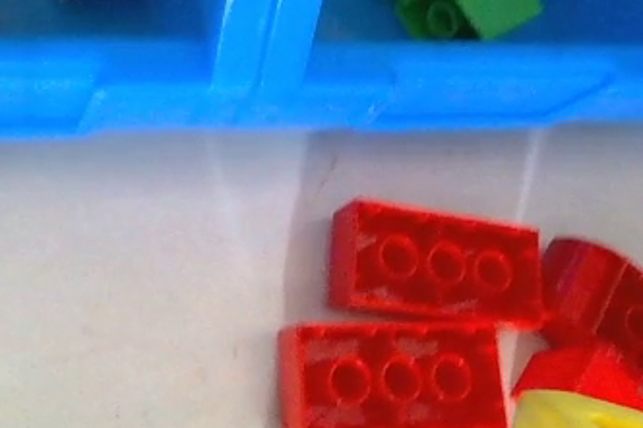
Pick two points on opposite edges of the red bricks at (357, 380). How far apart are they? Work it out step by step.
True span ≈ 6.7 cm
Opposite edges: (279, 384), (499, 374)
Apparent span = √((499 - 279)² + (384 - 374)²) = 220 px
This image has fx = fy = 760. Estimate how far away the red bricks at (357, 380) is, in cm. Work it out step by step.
Distance = focal length · true span / apparent span = 760 · 6.7 / 220 = 23.1 cm
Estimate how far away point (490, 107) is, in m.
0.235
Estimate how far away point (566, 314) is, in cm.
23.8
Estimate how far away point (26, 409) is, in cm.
21.1
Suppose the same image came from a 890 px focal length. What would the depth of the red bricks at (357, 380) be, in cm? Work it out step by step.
Distance = focal length · true span / apparent span = 890 · 6.7 / 220 = 27.1 cm
